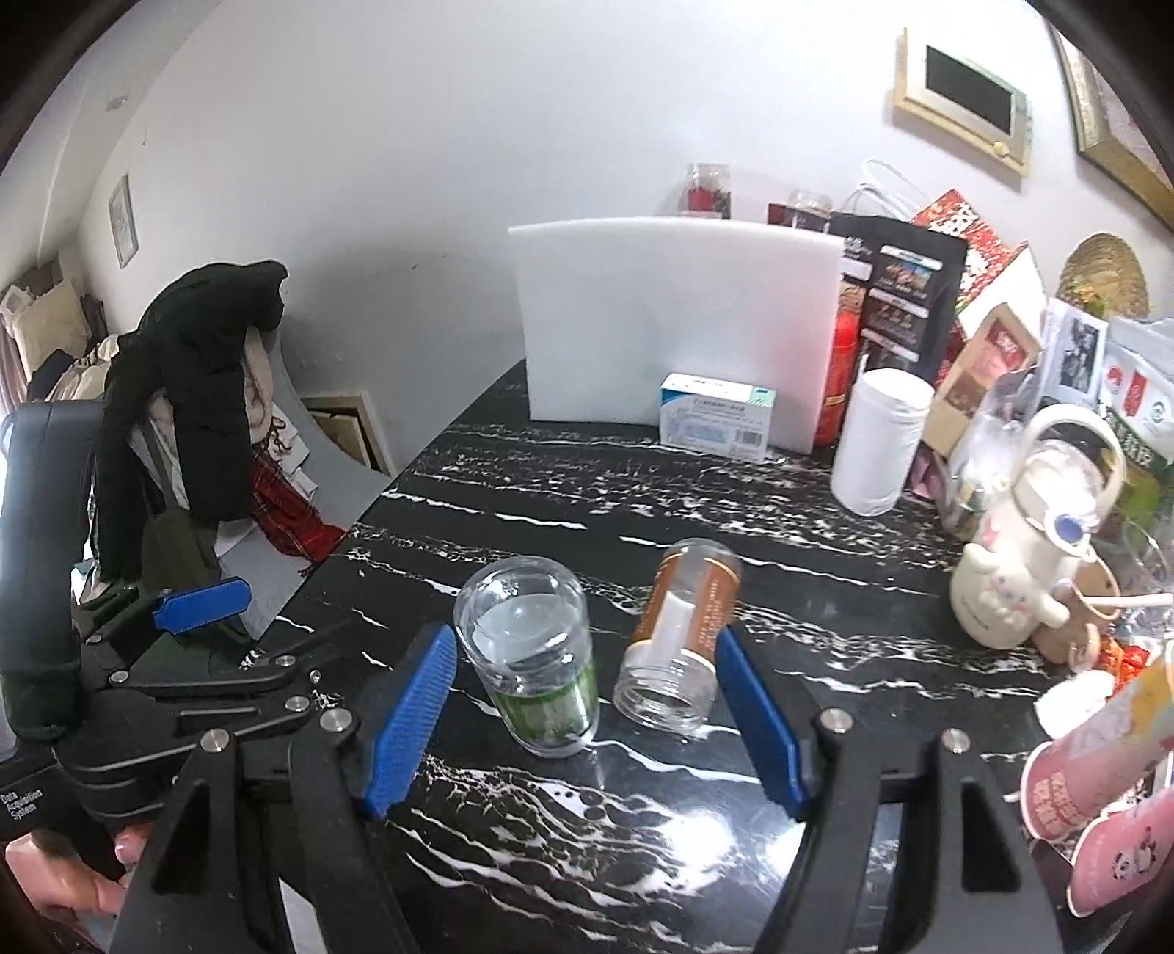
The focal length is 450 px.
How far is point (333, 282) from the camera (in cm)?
80.3
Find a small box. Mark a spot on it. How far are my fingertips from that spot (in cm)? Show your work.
Where the fingertips would meet: pixel (587, 631), depth ≈ 12.9 cm
Small box: pixel (717, 417), depth ≈ 46.1 cm
Forward = object depth - fingertip depth = 46.1 - 12.9 = 33.2 cm
Right of the fingertips ≈ 14.1 cm
Down from the fingertips ≈ -13.2 cm
Straight-line distance = √(forward² + right² + down²) = √(33.2² + 14.1² + (-13.2)²) = 38.4 cm
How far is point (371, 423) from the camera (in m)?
1.030
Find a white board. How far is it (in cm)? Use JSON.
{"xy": [676, 323], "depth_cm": 44.9}
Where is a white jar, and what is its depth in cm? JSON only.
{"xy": [880, 440], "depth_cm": 34.6}
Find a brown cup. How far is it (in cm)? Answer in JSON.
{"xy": [679, 633], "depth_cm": 25.2}
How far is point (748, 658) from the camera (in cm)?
10.2
